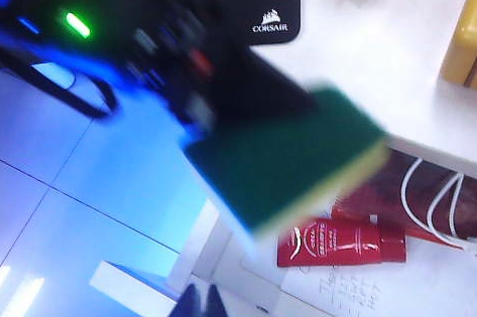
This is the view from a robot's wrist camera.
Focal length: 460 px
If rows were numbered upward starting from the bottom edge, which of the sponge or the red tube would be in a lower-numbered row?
The red tube
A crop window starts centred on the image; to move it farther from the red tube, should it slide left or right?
Left
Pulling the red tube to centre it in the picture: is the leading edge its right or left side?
Left
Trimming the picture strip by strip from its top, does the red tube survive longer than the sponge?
Yes
